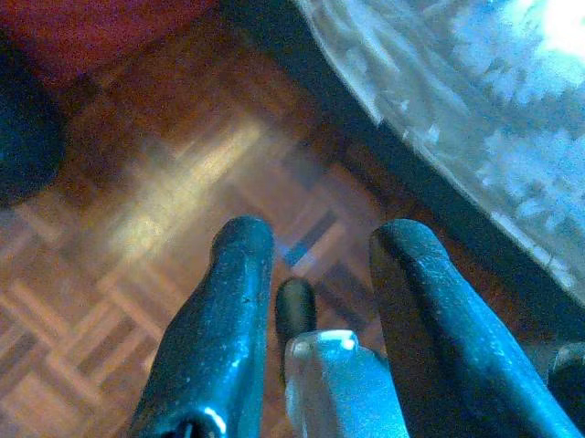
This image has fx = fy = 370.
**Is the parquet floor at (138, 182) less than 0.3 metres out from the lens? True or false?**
false

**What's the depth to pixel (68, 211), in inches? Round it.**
Roughly 24 inches from the viewpoint.

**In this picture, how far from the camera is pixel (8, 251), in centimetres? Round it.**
That's 62 centimetres.

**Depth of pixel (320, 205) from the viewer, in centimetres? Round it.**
Pixel (320, 205) sits about 65 centimetres away.

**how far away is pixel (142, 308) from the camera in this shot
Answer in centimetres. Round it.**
About 63 centimetres.

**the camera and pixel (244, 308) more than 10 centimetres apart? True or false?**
false

